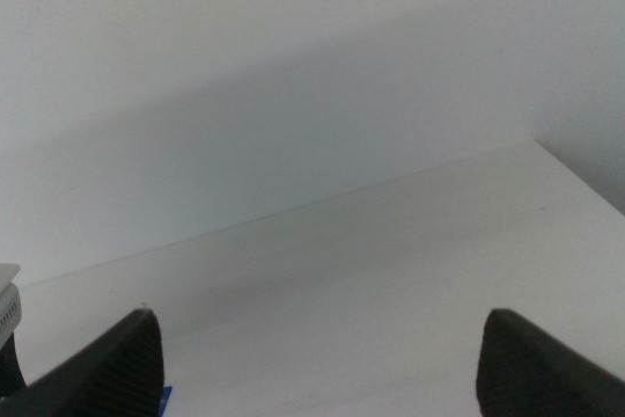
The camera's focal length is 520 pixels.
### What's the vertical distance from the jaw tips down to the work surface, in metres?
The drop is 0.187 meters.

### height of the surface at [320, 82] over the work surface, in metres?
It's 0.145 meters up.

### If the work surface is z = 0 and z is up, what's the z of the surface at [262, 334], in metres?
Its height is 0.000 meters.

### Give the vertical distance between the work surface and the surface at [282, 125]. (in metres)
Its height is 0.111 meters.

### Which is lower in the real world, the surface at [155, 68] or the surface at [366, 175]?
The surface at [366, 175] is lower.

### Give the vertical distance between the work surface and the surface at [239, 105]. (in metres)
It's 0.150 meters up.

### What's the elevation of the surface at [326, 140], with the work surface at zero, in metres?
Its height is 0.078 meters.

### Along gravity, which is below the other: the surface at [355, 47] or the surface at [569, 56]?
It's the surface at [569, 56].

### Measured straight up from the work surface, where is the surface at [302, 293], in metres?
It's 0.000 meters up.

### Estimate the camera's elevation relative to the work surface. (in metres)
The camera is at 0.264 meters.

